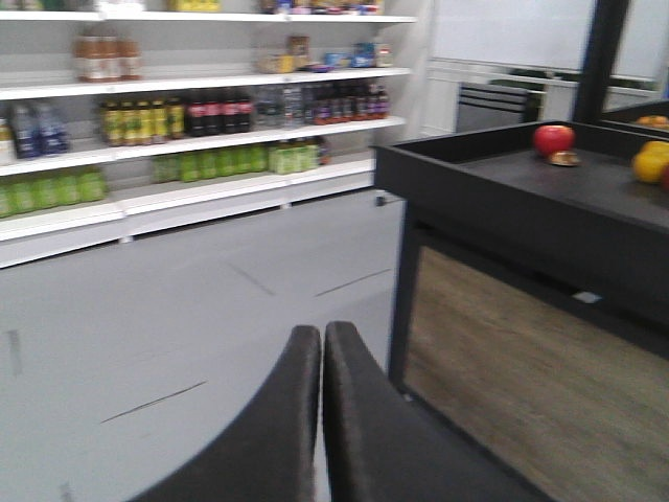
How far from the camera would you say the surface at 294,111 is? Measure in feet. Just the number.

10.1

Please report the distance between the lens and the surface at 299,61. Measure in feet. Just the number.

10.2

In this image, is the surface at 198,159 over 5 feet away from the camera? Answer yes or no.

Yes.

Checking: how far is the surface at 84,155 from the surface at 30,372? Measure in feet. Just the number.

3.8

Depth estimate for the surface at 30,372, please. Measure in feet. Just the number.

5.3

